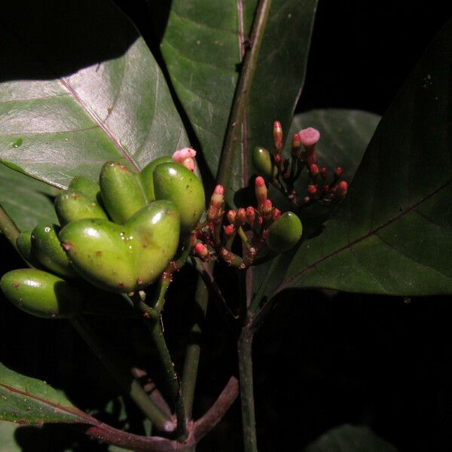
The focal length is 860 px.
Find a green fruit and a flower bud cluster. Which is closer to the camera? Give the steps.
Green fruit: pixel (124, 247), depth ≈ 14.5 cm
Flower bud cluster: pixel (294, 169), depth ≈ 19.0 cm
Compare the depths: 14.5 < 19.0
Answer: green fruit
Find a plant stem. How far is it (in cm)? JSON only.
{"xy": [193, 347], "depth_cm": 18.2}
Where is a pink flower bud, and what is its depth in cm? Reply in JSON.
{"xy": [309, 143], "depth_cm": 18.5}
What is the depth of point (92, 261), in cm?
14.3
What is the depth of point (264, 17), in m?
0.195
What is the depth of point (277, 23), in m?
0.196
